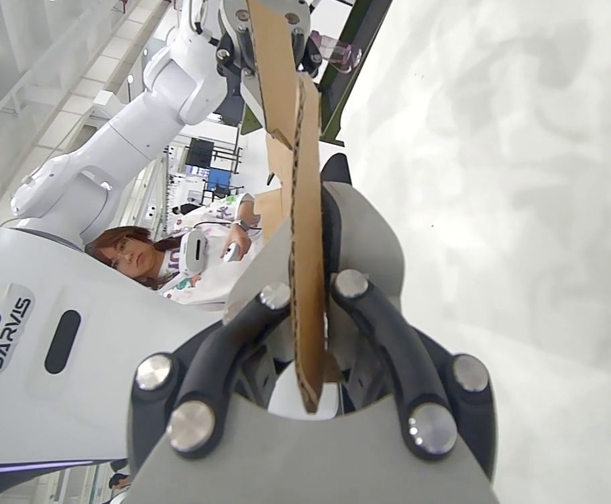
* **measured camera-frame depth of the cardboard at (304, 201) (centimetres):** 9
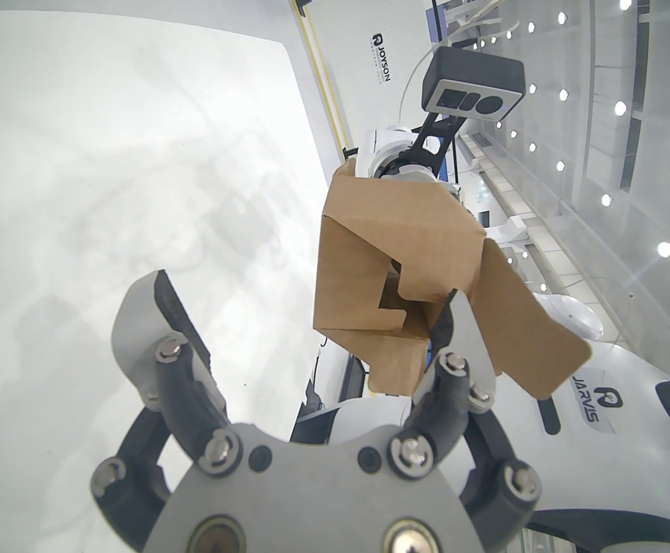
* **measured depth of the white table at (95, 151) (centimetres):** 19
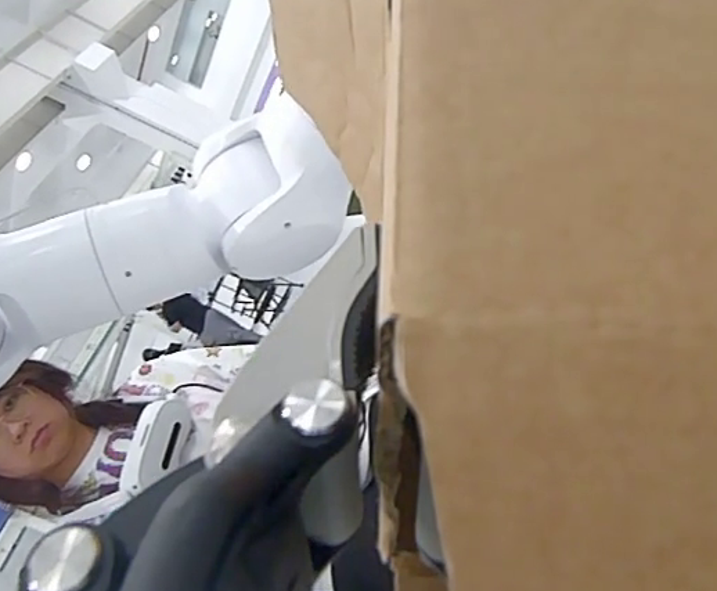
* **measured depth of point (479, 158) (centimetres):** 8
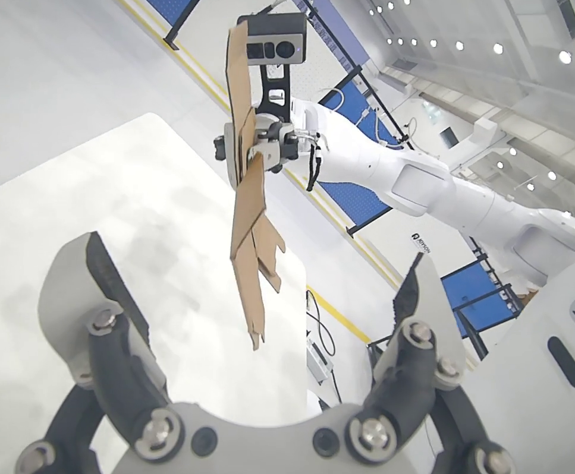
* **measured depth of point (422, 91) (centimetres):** 579
